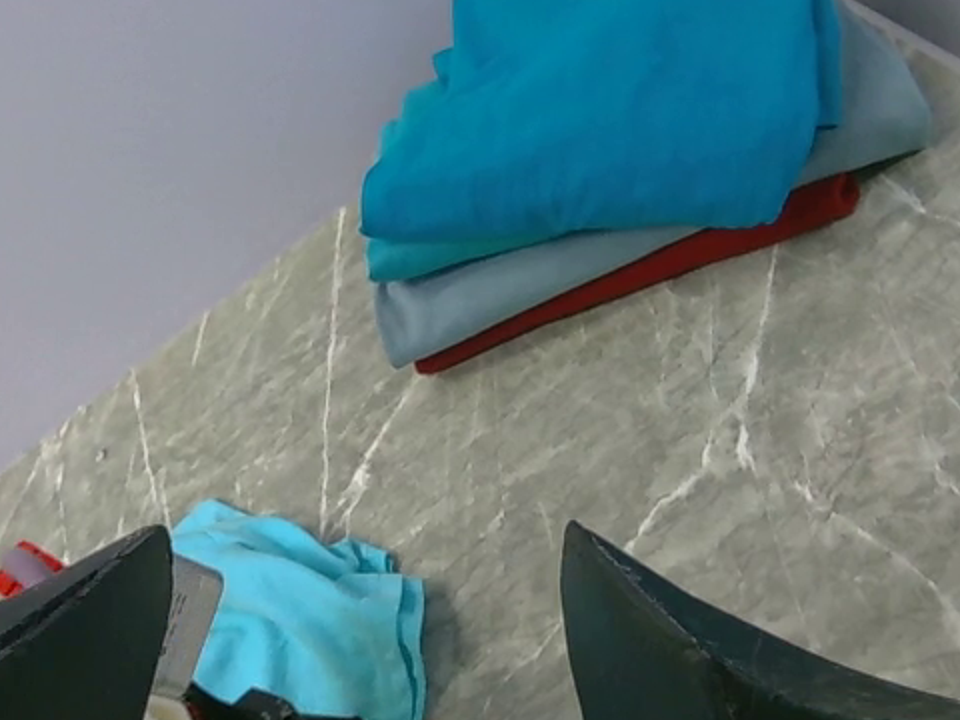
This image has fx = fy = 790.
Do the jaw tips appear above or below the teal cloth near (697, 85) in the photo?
Below.
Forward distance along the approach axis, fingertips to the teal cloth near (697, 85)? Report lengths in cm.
25.9 cm.
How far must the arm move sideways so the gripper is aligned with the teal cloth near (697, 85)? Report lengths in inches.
5.4 in to the right.
